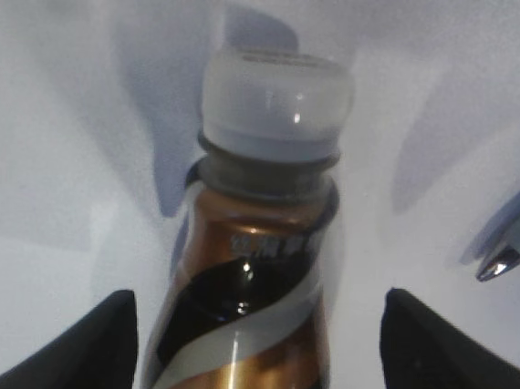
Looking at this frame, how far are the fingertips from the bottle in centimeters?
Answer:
1.7 cm
